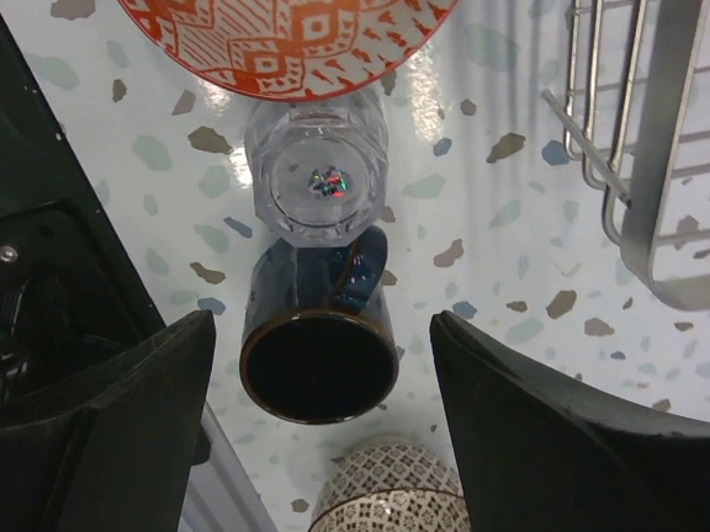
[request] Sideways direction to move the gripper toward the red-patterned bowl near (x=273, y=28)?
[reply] Left.
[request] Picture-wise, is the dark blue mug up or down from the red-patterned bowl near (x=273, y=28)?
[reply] Down.
